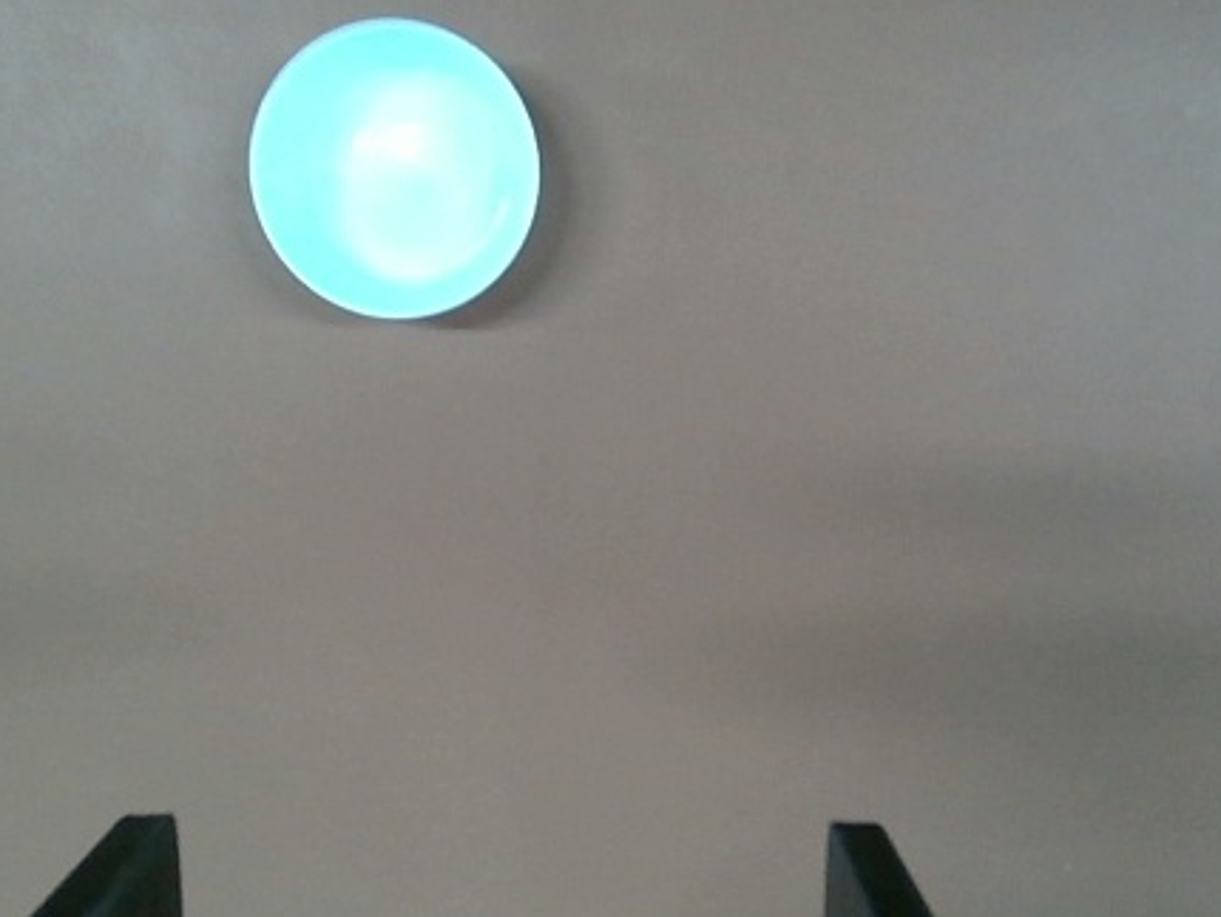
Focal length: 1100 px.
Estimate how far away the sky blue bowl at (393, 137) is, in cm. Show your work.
Real size ≈ 12.2 cm
Edge pixels: (394, 21), (394, 316)
Apparent size = 316 - 21 = 295 px
Depth = focal length × real size / apparent size = 1100 × 12.2 / 295 = 45.5 cm
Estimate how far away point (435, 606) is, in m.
0.525
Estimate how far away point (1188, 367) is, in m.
0.494
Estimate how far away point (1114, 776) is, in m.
0.525
